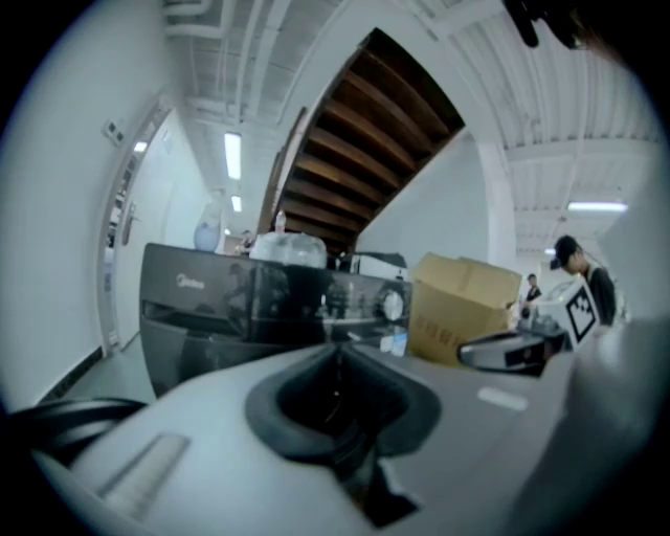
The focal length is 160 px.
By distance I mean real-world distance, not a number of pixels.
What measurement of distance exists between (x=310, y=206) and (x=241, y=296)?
1.798 metres

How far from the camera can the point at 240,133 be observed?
4.431ft

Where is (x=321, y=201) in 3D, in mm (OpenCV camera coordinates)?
(-165, -758, 1700)

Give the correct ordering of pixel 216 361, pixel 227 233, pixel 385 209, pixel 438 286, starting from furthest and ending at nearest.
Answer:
pixel 227 233, pixel 385 209, pixel 438 286, pixel 216 361

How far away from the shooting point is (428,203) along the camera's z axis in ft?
4.843

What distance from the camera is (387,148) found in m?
1.254

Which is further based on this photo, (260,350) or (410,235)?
(410,235)

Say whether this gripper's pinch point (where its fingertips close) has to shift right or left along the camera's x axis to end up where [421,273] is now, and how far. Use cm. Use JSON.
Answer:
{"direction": "right", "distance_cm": 48.6}

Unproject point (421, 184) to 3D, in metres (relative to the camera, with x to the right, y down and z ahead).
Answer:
(0.962, -0.948, 1.537)

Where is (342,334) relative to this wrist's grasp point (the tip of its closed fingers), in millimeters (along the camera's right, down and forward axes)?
(4, 73, 176)

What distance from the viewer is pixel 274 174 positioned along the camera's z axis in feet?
5.576

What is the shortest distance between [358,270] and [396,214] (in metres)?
0.957

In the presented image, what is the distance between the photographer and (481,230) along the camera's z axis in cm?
105.9

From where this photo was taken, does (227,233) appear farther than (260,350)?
Yes

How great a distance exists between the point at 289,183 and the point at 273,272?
154.7 cm

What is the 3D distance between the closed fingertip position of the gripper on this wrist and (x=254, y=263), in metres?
0.186

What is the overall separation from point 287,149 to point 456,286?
6.672 ft

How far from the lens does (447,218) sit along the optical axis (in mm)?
1317

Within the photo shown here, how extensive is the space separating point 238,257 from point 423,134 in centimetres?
196.5

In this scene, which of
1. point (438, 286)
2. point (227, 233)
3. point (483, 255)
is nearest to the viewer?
point (438, 286)

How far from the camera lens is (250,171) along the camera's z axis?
234.8 centimetres

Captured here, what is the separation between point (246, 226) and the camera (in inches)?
156.34

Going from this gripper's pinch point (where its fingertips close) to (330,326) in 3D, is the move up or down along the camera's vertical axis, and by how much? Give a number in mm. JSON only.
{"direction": "down", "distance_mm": 52}

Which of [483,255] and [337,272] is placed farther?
[483,255]

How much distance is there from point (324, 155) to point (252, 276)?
1.536m

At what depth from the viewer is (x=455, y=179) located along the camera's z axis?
1220 millimetres

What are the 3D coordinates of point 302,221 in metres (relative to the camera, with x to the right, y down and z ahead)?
(-0.455, -0.619, 2.005)
